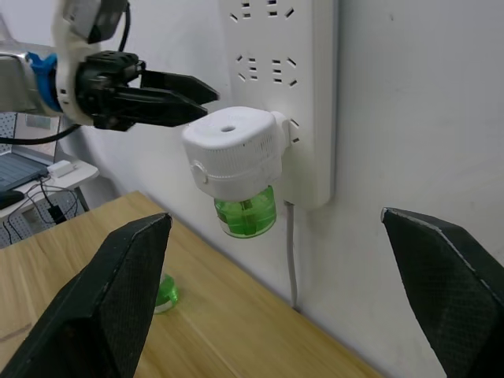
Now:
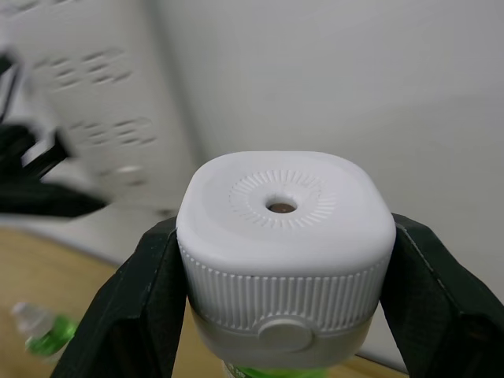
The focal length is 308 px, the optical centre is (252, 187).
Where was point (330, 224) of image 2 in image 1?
moved
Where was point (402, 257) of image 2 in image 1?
on the gripper
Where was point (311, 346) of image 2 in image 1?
on the gripper
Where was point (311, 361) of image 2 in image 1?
moved
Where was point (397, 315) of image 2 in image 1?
on the gripper
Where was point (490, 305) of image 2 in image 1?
on the gripper
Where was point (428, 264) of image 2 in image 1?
on the gripper
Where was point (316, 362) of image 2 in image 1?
on the gripper
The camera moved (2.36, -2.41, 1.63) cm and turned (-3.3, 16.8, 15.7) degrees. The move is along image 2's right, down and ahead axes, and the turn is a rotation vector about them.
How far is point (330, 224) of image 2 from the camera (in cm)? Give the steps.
Same point in image 1: it moved, so can't triangulate
Estimated depth ≈ 7.3 cm
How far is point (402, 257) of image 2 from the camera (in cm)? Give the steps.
Same point in image 1: it moves with the camera, so can't triangulate
Estimated depth ≈ 7.4 cm
